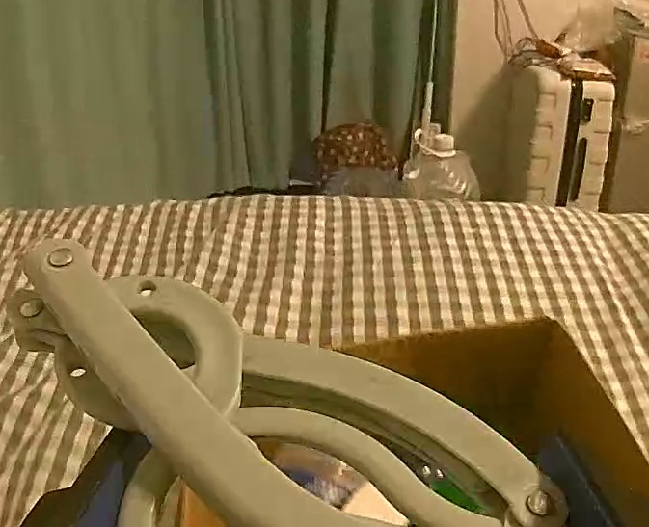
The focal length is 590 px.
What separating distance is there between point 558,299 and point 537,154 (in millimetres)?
1411

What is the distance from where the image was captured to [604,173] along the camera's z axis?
1.790m

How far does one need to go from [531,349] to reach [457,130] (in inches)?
79.20

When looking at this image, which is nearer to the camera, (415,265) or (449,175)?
(415,265)

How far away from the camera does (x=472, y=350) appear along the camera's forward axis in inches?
13.54

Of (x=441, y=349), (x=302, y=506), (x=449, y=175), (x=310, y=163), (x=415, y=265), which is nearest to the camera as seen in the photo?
(x=302, y=506)

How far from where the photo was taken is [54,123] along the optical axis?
1124 mm

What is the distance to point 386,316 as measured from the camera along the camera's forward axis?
0.496 metres

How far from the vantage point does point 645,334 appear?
0.463 meters

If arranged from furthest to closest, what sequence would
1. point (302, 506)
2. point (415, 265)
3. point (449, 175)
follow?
point (449, 175) → point (415, 265) → point (302, 506)

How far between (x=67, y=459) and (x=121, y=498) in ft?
1.032

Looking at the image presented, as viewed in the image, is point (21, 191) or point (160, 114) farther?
point (160, 114)

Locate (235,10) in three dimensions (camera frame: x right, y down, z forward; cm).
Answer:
(-34.3, -96.4, 210.0)

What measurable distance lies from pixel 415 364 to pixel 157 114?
5.135ft

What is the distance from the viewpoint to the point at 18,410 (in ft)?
1.323

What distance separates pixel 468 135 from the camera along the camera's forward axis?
2235 millimetres

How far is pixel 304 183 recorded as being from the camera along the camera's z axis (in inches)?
95.87

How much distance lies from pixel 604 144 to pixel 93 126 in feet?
4.954

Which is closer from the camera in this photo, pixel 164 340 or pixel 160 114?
pixel 164 340

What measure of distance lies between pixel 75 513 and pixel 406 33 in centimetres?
229.8

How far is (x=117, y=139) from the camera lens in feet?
4.737

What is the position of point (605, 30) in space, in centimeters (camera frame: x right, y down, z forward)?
(98.9, -83.8, 182.8)

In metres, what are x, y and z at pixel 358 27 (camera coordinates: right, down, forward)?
(0.126, -0.923, 2.191)
